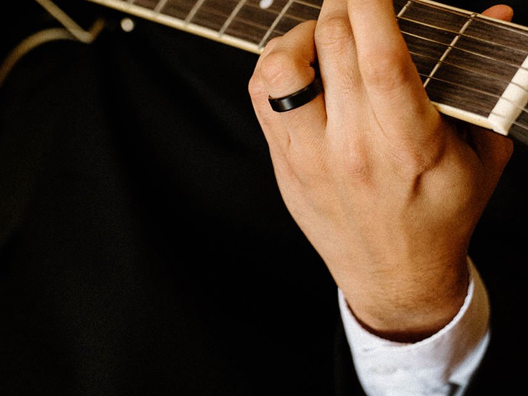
For this image, determine the depth of the white shirt cuff. Use cm.
=> I'd say 53.0 centimetres.
